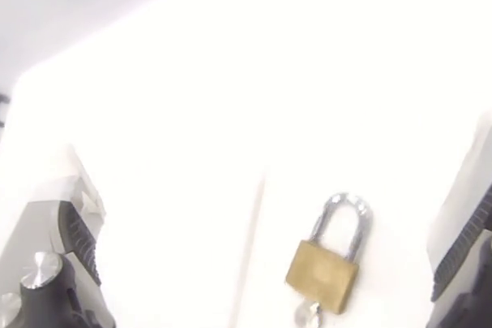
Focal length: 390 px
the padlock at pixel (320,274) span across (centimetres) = 3.9
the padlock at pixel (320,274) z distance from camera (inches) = 10.4
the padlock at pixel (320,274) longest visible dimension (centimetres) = 7.6
